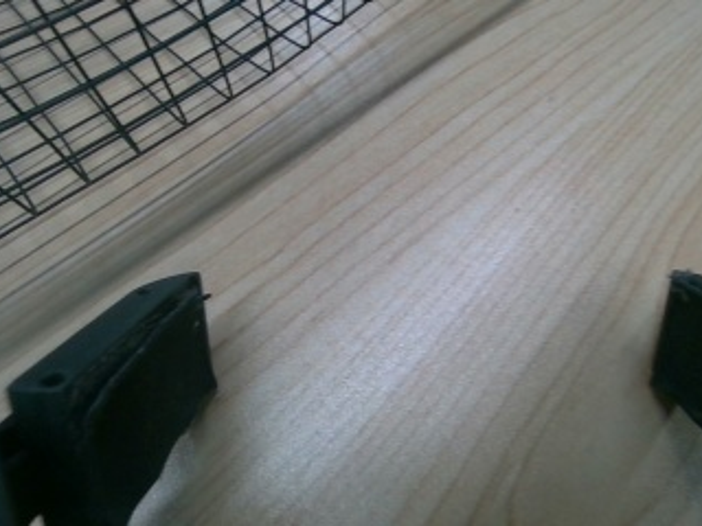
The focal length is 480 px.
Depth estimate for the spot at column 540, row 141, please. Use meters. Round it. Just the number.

0.12

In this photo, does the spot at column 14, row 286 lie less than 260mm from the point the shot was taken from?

Yes.

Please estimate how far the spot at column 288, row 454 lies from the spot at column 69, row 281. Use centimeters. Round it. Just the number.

7

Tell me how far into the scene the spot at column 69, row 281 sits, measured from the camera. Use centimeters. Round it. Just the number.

11

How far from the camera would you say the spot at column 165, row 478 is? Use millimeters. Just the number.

91

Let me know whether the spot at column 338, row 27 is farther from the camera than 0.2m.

No.

